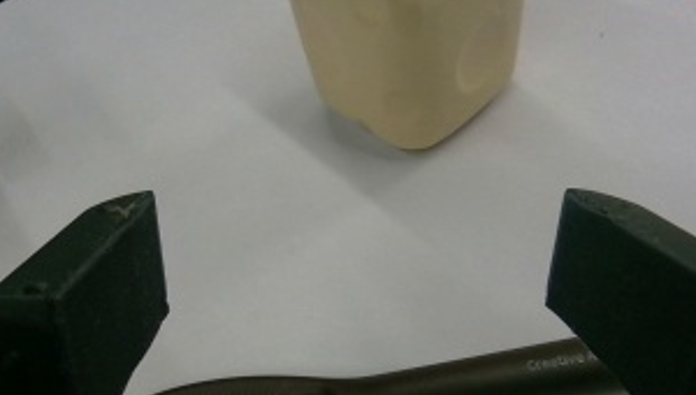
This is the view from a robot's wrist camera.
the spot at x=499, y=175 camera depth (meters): 0.23
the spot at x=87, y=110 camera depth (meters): 0.32
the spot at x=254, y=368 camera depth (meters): 0.19
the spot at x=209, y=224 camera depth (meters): 0.24
